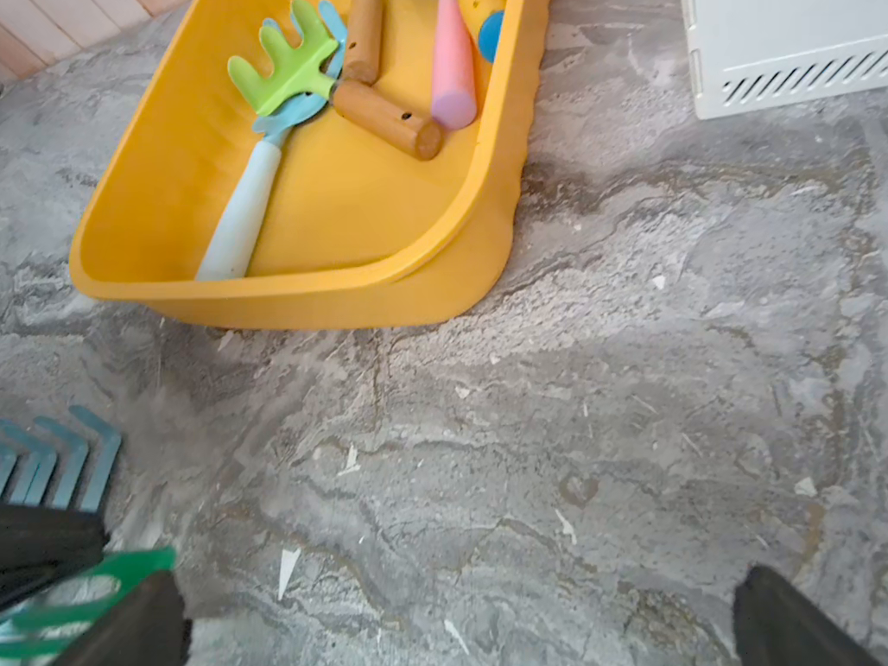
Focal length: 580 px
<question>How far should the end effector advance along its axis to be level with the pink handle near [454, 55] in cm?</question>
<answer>Approx. 28 centimetres.</answer>
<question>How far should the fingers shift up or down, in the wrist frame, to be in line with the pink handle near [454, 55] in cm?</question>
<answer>Up 4 centimetres.</answer>
